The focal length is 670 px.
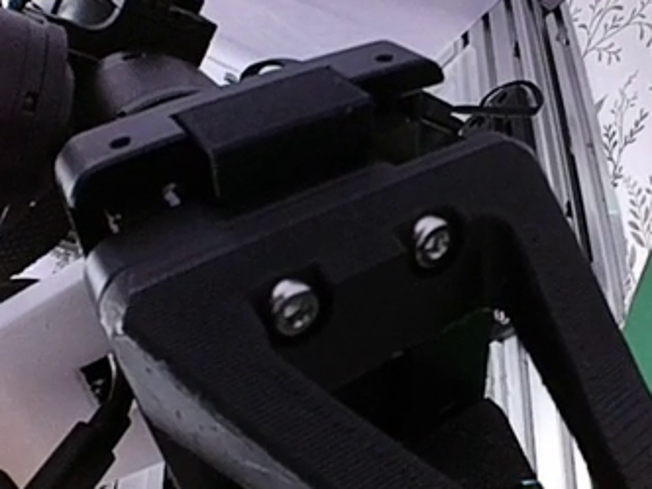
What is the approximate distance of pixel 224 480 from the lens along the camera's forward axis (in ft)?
0.355

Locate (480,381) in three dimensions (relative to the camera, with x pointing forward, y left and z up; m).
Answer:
(0.136, -0.032, -0.029)

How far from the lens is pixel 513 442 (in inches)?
5.17

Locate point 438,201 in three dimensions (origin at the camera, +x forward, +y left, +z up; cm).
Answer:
(8.9, -1.5, 0.6)

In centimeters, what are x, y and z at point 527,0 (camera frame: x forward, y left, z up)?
(53.7, -16.9, 21.3)

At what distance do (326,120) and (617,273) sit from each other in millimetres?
310

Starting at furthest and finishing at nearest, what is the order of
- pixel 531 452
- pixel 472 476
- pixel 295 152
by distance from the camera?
pixel 531 452
pixel 472 476
pixel 295 152

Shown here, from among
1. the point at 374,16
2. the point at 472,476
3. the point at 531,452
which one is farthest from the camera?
the point at 374,16

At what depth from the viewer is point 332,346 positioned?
85 mm

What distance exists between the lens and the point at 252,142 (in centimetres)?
9.0

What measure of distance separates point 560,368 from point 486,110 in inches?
16.08

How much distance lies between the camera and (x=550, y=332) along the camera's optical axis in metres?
0.081

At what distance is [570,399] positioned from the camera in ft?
0.254

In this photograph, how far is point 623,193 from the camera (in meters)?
0.370

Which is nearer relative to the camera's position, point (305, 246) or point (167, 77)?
point (305, 246)

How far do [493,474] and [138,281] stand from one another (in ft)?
0.278

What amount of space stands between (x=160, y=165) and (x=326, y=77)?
0.029 m

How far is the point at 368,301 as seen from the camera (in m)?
0.085

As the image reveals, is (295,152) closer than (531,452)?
Yes

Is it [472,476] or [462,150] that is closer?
[462,150]

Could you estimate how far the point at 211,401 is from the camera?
70 millimetres

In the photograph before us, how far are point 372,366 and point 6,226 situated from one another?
0.106 metres
